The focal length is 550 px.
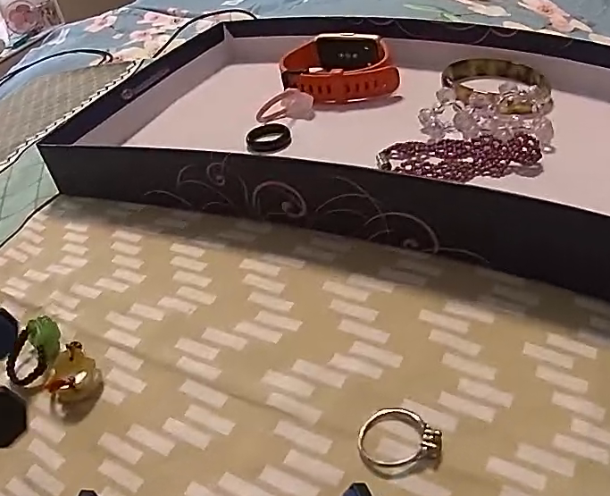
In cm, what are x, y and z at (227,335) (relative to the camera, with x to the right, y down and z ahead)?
(-2.5, 2.8, 17.6)

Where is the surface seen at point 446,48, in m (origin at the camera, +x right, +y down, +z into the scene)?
(0.090, -0.127, 0.321)

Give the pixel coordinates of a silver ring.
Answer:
(400,439)

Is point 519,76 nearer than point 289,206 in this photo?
No

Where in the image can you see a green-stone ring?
(37, 345)

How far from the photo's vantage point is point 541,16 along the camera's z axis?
61.5cm

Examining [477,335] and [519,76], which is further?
[519,76]

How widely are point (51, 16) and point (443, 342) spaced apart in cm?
268.4

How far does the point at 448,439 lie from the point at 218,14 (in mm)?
1017

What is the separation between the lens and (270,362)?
0.16 m

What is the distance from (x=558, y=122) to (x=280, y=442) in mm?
220

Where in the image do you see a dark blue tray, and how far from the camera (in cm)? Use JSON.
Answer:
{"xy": [376, 218], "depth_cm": 19.4}

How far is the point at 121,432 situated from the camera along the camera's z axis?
0.15m

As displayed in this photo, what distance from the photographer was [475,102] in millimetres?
265

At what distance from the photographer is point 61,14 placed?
2.23 m

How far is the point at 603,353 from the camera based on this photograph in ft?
0.49

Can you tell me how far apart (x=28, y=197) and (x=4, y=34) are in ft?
8.21

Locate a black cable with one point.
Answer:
(78,51)

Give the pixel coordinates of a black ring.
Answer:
(271,138)

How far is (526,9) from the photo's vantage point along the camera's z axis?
641 millimetres

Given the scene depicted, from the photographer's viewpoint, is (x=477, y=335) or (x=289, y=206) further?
(x=289, y=206)

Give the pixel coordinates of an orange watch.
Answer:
(340, 71)

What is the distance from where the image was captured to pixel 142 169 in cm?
23.5
